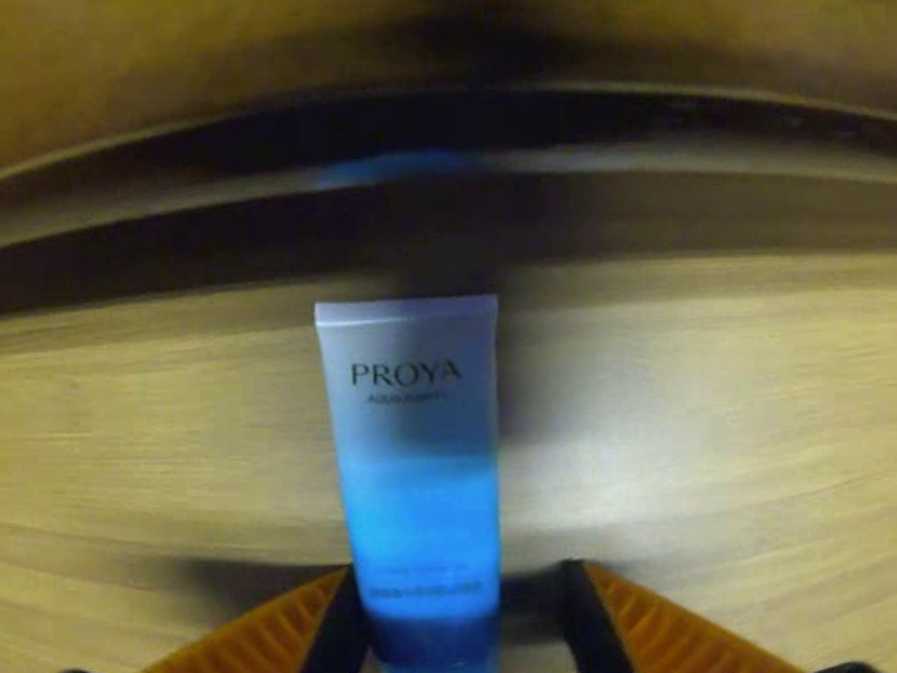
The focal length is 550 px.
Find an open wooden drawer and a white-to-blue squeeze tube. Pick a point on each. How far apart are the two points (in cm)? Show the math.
Open wooden drawer: at (86, 469), depth ≈ 14.7 cm
White-to-blue squeeze tube: at (410, 434), depth ≈ 10.7 cm
Difference in the image plane ≈ 11.7 cm
Depth difference = 14.7 − 10.7 = 4.0 cm
Total distance = √(difference in the image plane² + depth difference²) = √(11.7² + 4.0²) = 12.4 cm
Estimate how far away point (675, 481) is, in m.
0.147
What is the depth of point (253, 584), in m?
0.144
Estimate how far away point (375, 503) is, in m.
0.111
